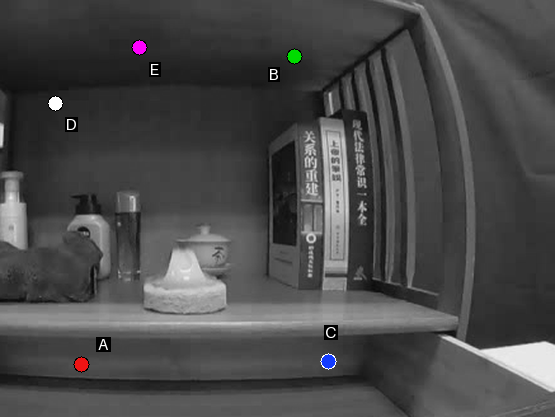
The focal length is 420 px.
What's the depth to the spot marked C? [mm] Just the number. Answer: 501
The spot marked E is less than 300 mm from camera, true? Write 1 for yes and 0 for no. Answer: 0
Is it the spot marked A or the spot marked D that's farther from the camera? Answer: spot marked D
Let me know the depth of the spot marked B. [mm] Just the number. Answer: 596
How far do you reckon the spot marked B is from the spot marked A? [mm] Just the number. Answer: 575
